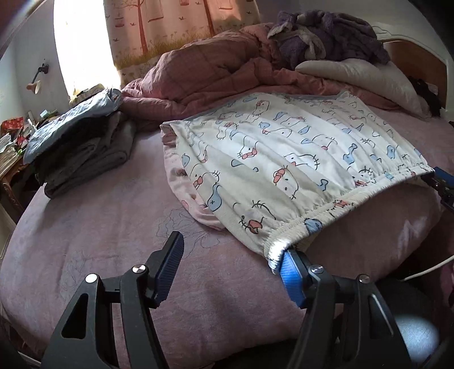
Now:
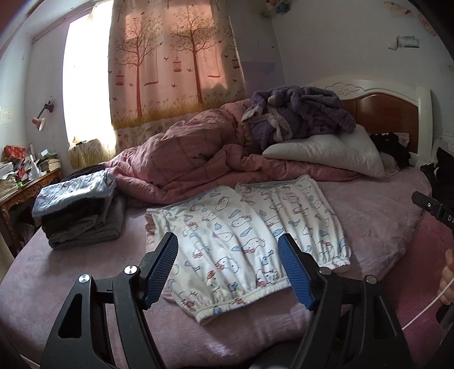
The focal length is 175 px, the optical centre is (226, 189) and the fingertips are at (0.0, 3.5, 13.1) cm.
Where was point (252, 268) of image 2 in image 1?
[338, 163]
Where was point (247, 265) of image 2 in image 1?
[331, 159]
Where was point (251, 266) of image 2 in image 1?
[336, 161]
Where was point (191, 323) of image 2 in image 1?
[258, 266]
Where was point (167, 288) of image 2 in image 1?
[206, 206]
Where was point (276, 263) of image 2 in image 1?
[365, 158]
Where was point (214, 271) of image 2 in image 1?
[283, 170]
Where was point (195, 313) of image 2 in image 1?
[268, 242]
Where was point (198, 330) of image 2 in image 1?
[273, 277]
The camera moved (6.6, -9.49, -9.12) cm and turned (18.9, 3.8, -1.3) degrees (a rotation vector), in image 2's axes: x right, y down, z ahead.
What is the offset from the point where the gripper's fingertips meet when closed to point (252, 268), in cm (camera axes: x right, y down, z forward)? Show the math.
Same point in image 1: (338, 163)
Lens distortion: too large to triangulate
Depth by eye ≈ 24.5 cm
Right of the camera ≈ 3.9 cm
Down from the camera ≈ 12.0 cm
From the fingertips = (right, down, depth) - fingertips = (3.9, 12.0, 24.5) - (0.0, 3.5, 13.1) = (3.9, 8.5, 11.4) cm
If I closed now, would that point be between the fingertips? no
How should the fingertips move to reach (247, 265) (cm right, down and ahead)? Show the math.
Same point in image 1: (331, 159)
Lens distortion: too large to triangulate
Depth by eye ≈ 25.2 cm
Right of the camera ≈ 3.3 cm
Down from the camera ≈ 11.8 cm
From the fingertips = (right, down, depth) - fingertips = (3.3, 11.8, 25.2) - (0.0, 3.5, 13.1) = (3.3, 8.3, 12.1) cm
If I closed now, would that point be between the fingertips? no
